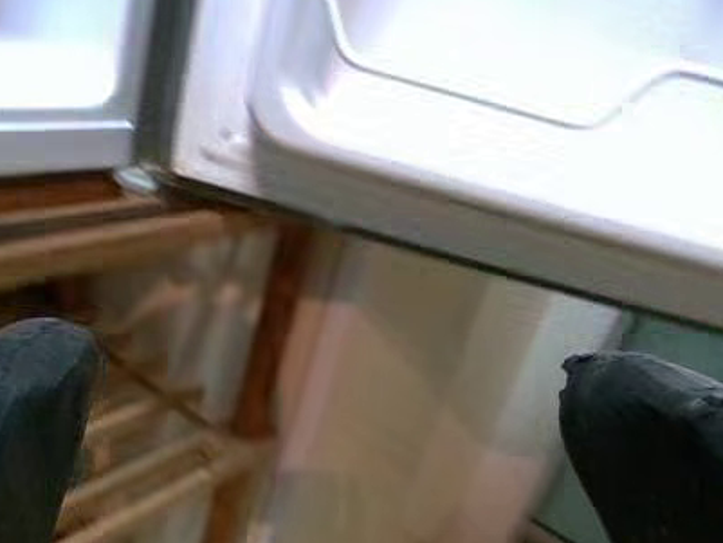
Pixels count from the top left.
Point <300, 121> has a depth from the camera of 28.5 centimeters.
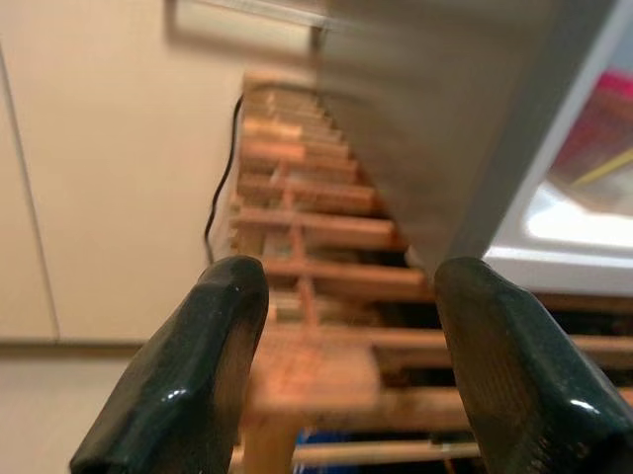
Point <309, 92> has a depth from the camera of 48.2 centimeters.
